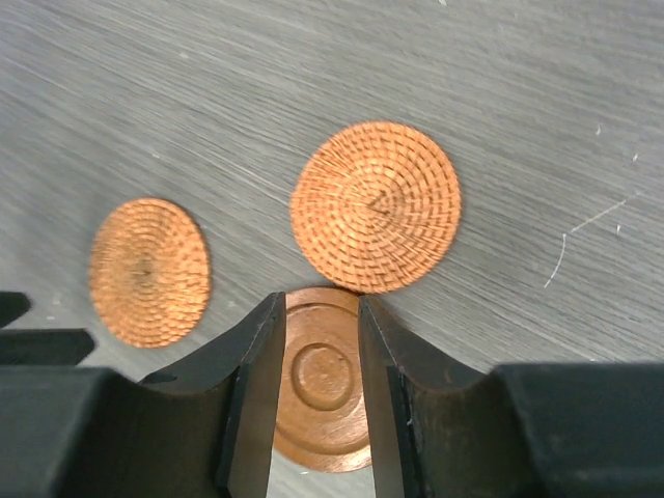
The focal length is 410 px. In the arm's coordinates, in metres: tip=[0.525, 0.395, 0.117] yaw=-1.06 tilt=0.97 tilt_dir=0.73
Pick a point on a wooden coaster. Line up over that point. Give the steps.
Wooden coaster: pixel (322, 433)
Where the gripper would land: (371, 294)
Offset right in the picture: about -0.030 m
Offset up in the picture: about -0.082 m
Picture right, in the arm's axes = (cos(yaw), sin(yaw)) = (cos(-1.06), sin(-1.06)) = (0.489, -0.872)
Picture up, in the arm's axes = (-sin(yaw), cos(yaw)) = (0.872, 0.489)
Move = offset right * picture right + offset up * picture up = -0.030 * (0.489, -0.872) + (-0.082) * (0.872, 0.489) = (-0.086, -0.014) m
Target = tip + move = (0.525, 0.395) + (-0.086, -0.014) = (0.439, 0.381) m
Length of the move = sqrt((-0.086)^2 + (-0.014)^2) = 0.087 m
Lined up before the move (within 0.02 m)? 0.087 >= 0.02, so no
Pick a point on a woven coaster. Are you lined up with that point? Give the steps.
Woven coaster: pixel (377, 197)
Where the gripper would land: (371, 294)
Offset right in the picture: about 0.006 m
Offset up in the picture: about 0.055 m
Picture right, in the arm's axes = (cos(yaw), sin(yaw)) = (cos(-1.06), sin(-1.06)) = (0.489, -0.872)
Picture up, in the arm's axes = (-sin(yaw), cos(yaw)) = (0.872, 0.489)
Move = offset right * picture right + offset up * picture up = 0.006 * (0.489, -0.872) + 0.055 * (0.872, 0.489) = (0.051, 0.022) m
Target = tip + move = (0.525, 0.395) + (0.051, 0.022) = (0.576, 0.417) m
Length of the move = sqrt(0.051^2 + 0.022^2) = 0.056 m
Lined up (within 0.02 m)? 0.056 >= 0.02, so no
